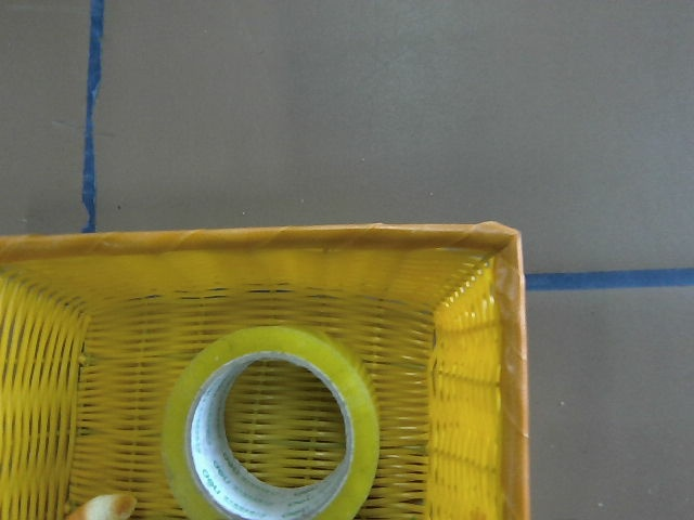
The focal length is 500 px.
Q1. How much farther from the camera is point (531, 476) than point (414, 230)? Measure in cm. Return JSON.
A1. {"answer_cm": 4.5}

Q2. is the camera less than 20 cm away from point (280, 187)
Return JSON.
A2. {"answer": false}

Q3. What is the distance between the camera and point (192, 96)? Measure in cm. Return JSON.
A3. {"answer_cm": 33.2}

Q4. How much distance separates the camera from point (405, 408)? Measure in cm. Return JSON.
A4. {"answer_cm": 28.7}

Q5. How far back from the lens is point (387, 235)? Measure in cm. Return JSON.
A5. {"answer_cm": 24.0}

